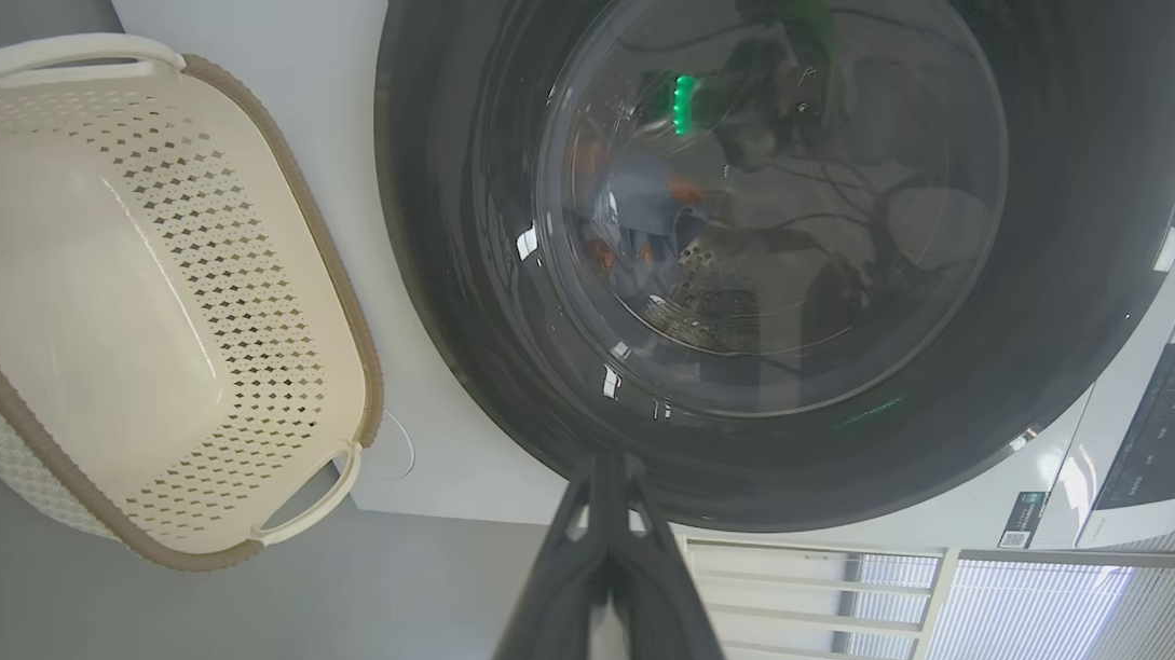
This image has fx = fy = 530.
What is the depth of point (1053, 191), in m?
0.274
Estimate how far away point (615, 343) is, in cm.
40.6
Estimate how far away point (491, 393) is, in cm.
38.5
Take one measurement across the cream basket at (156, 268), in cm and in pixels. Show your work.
Physical size: about 28.4 cm
Endpoints: (156, 43), (156, 561)
Size in pixels = 561 - 43 = 518 px
